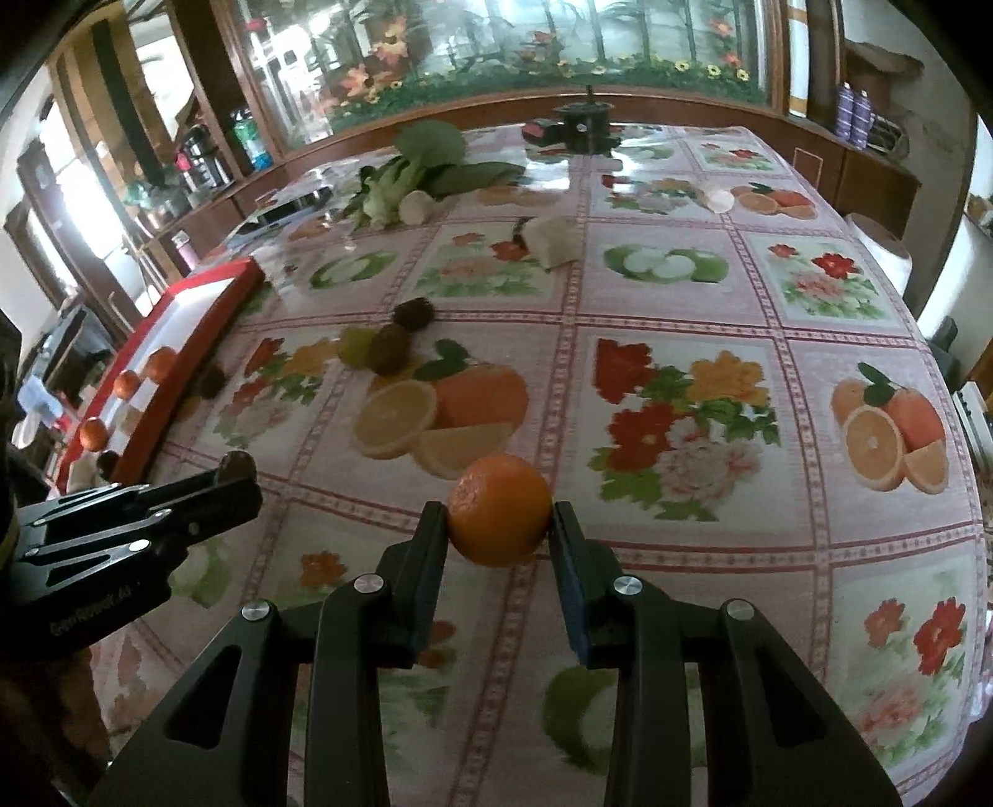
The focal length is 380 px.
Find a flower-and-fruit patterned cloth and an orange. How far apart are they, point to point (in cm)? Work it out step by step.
Flower-and-fruit patterned cloth: at (736, 405), depth ≈ 15.0 cm
Orange: at (501, 500), depth ≈ 10.5 cm
Offset in the image plane ≈ 11.3 cm
Depth offset = 15.0 - 10.5 = 4.5 cm
Straight-line distance = √(offset in the image plane² + depth offset²) = √(11.3² + 4.5²) = 12.2 cm
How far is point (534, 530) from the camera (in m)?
0.106
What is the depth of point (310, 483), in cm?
17.1
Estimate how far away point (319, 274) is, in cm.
29.2
